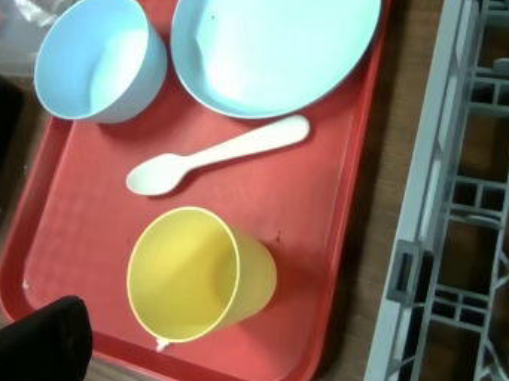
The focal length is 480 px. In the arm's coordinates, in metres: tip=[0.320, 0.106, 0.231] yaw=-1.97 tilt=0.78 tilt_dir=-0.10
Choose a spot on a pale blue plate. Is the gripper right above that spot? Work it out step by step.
Pale blue plate: at (276, 17)
Spot straight below the gripper: (407, 310)
Offset right in the image ≈ -0.111 m
Offset up in the image ≈ 0.234 m
Image right, in the arm's axes = (cos(yaw), sin(yaw)) = (cos(-1.97), sin(-1.97)) = (-0.389, -0.921)
Image up, in the arm's axes = (-sin(yaw), cos(yaw)) = (0.921, -0.389)
Move = offset right × image right + offset up × image up = -0.111 × (-0.389, -0.921) + 0.234 × (0.921, -0.389) = (0.259, 0.011) m
New position = tip + move = (0.320, 0.106) + (0.259, 0.011) = (0.579, 0.117) m
Distance to move = √(0.259² + 0.011²) = 0.259 m
Lined up (within 0.02 m)? 0.259 ≥ 0.02, so no
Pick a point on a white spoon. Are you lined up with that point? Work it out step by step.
White spoon: at (154, 177)
Spot straight below the gripper: (407, 310)
Offset right in the image ≈ -0.208 m
Offset up in the image ≈ 0.098 m
Image right, in the arm's axes = (cos(yaw), sin(yaw)) = (cos(-1.97), sin(-1.97)) = (-0.389, -0.921)
Image up, in the arm's axes = (-sin(yaw), cos(yaw)) = (0.921, -0.389)
Move = offset right × image right + offset up × image up = -0.208 × (-0.389, -0.921) + 0.098 × (0.921, -0.389) = (0.171, 0.153) m
New position = tip + move = (0.320, 0.106) + (0.171, 0.153) = (0.491, 0.259) m
Distance to move = √(0.171² + 0.153²) = 0.229 m
Lined up (within 0.02 m)? 0.229 ≥ 0.02, so no
